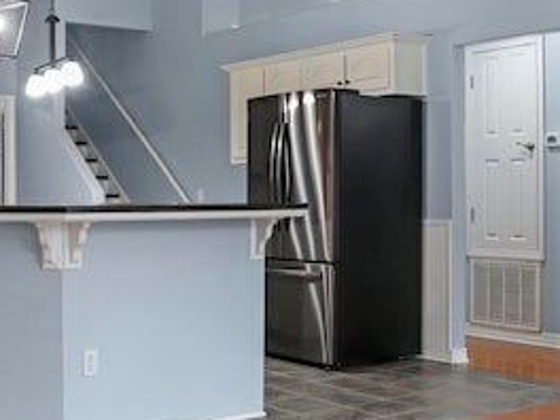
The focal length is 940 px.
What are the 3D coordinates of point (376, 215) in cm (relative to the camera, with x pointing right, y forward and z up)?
(62, 614, -3)

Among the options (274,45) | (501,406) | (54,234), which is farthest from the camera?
(274,45)

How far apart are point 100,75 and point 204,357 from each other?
19.6 feet

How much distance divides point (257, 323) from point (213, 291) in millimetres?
326

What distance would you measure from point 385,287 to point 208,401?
201 cm

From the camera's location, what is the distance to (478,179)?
754 centimetres

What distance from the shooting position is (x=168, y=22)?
876 centimetres

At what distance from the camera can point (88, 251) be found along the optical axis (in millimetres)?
4084

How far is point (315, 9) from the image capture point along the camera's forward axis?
284 inches

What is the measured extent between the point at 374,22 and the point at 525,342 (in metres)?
2.65

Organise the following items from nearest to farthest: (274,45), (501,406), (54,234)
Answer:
1. (54,234)
2. (501,406)
3. (274,45)

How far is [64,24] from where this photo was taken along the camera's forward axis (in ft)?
28.0

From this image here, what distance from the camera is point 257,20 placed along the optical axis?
26.2 feet

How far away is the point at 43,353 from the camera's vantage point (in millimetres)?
4038

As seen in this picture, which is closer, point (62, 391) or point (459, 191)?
point (62, 391)

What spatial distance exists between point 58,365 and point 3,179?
18.5ft

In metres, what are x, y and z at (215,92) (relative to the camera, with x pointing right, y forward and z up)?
(-0.57, 8.18, 1.04)

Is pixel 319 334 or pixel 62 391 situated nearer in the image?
pixel 62 391

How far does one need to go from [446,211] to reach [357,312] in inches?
36.7

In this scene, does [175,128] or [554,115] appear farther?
[175,128]

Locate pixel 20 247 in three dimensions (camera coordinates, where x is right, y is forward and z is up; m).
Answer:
(-1.14, 4.05, -0.16)

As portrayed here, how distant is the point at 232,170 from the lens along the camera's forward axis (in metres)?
7.91

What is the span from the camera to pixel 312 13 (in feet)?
23.7
